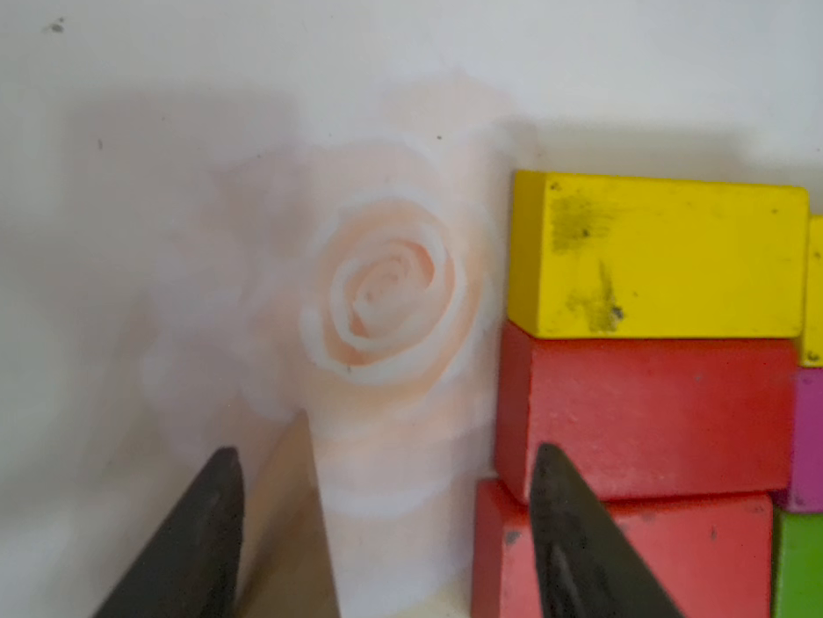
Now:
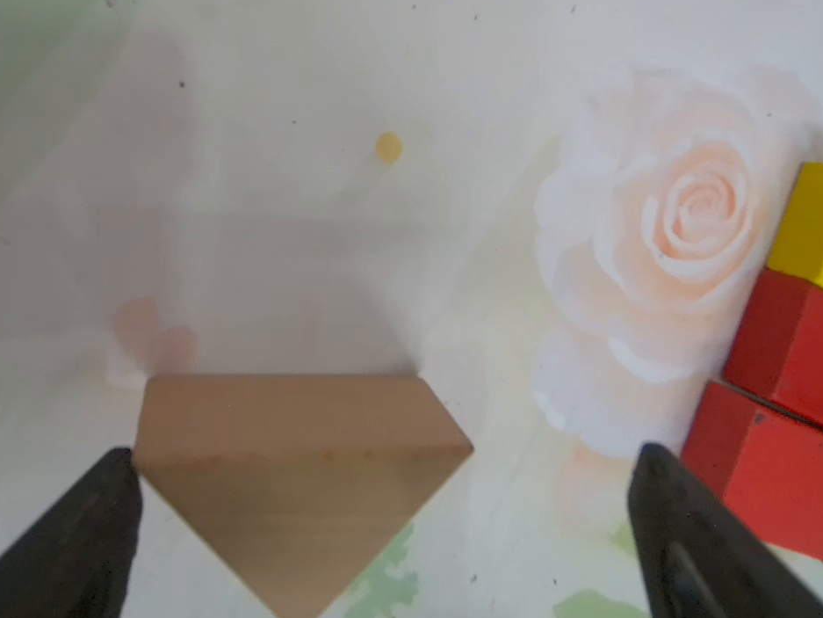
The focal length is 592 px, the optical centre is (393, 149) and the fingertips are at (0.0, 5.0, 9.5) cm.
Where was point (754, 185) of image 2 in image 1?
[452, 228]
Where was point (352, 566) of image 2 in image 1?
out of view
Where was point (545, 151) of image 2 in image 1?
[134, 321]
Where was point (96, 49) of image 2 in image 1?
out of view
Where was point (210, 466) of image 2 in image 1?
out of view
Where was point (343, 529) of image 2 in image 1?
out of view
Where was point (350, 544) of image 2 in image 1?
out of view
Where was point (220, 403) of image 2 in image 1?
out of view
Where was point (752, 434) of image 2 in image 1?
[506, 560]
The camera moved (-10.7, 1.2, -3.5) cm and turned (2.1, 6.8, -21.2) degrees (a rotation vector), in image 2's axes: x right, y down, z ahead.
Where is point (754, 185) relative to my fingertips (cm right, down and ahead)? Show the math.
In image 1: (452, 228)
Lens distortion: small
Without the rotation = (452, 228) rotated by (-2.1, -6.8, 21.2) degrees = (347, 253)
Disparity in x = 347 - 754 = -407 px
Pixels from centre = 347 - 393 = -46 px
Depth = (focal length * move right - pixels from centre * move ahead) / disparity = (592 * (-10.7) - (-46) * (-3.5)) / (-407) = (-6334.4 - 161) / (-407) = -6495.4 / (-407) = 16.0 cm
Right of the camera = (x - centre x) * depth / focal length = (754 - 393) * 16.0 / 592 = 9.8 cm
Down from the camera = (y - centre y) * depth / focal length = (185 - 149) * 16.0 / 592 = 1.0 cm
Offset = (right, down, depth) - fingertips = (9.8, 1.0, 16.0) - (0.0, 5.0, 9.5) = (9.8, -4.0, 6.5) cm
Between the fingers? no
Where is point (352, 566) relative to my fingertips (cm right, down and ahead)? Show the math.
In image 1: out of view, so can't triangulate
Depth by eye ≈ 10.3 cm
Right of the camera ≈ -0.7 cm
Down from the camera ≈ 6.8 cm
Offset = (right, down, depth) - fingertips = (-0.7, 6.8, 10.3) - (0.0, 5.0, 9.5) = (-0.7, 1.8, 0.8) cm
Between the fingers? no
